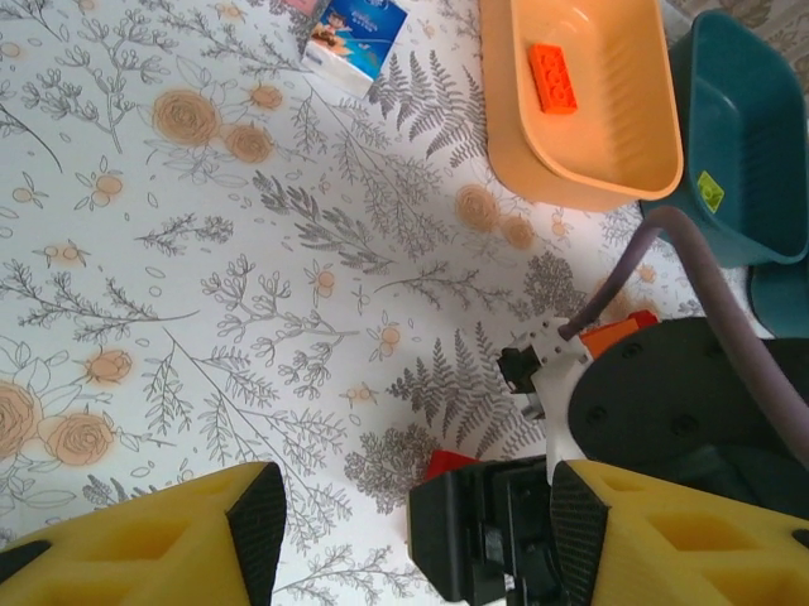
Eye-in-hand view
If the wrist turned the camera away from the orange tub near (602, 157), would it be turning left or right? left
From the camera's view, if a tape measure were pulled out from the orange lego near (551, 76) to reach the gripper, which way would it extend, left or right? left
